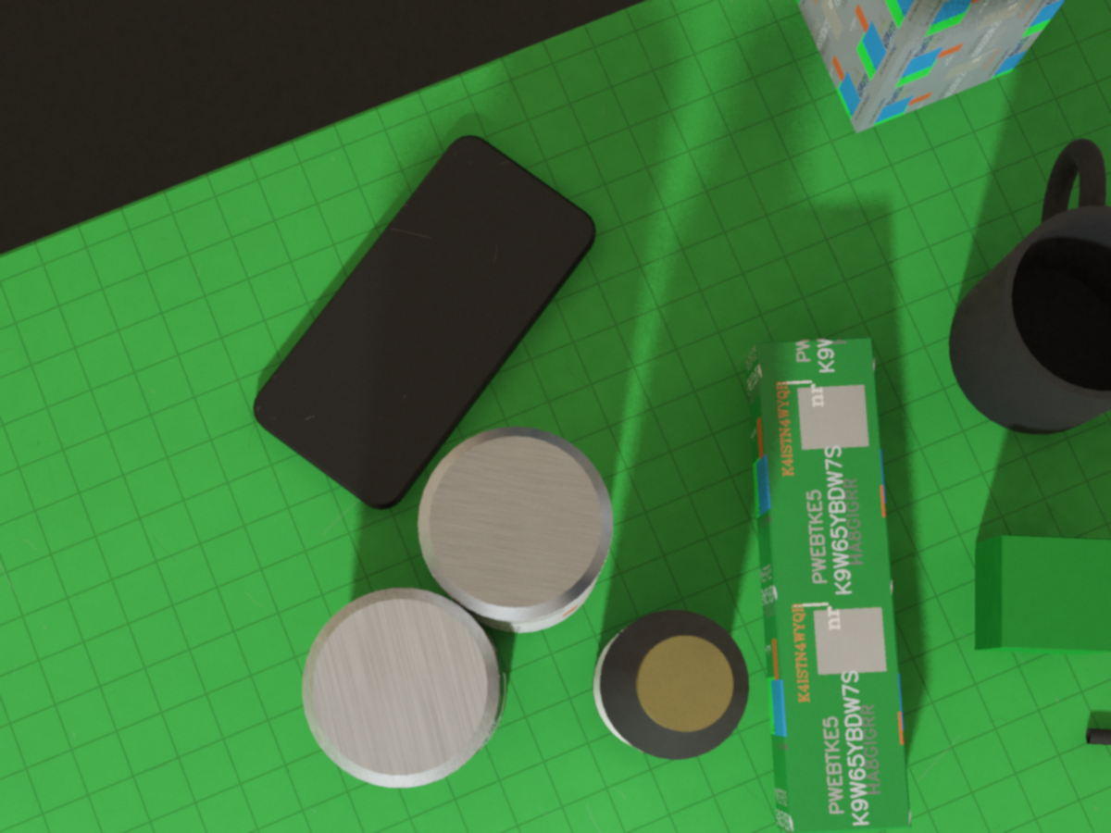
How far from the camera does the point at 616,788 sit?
69.9 centimetres

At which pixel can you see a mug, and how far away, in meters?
(1044, 312), 0.726 meters

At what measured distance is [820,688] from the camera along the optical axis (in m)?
0.666

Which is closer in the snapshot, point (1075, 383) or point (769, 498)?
point (769, 498)

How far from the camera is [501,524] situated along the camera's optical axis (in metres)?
0.592

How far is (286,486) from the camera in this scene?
717mm

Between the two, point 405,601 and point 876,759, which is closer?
point 405,601

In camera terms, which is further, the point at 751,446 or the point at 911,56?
the point at 751,446

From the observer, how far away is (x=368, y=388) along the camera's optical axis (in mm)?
715

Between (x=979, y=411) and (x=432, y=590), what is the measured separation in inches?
9.25

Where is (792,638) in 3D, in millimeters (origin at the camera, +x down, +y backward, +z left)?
(84, -669, -90)

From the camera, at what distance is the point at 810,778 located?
2.168ft

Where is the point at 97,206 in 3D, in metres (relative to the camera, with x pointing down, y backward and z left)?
(-0.202, -1.695, 0.440)

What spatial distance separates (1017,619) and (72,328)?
1.297ft

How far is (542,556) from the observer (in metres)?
0.591

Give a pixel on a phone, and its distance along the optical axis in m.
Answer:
[424, 322], 0.719 m

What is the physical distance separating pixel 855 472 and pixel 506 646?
155mm

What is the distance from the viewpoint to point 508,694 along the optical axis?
70.4 cm

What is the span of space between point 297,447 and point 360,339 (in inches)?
2.00
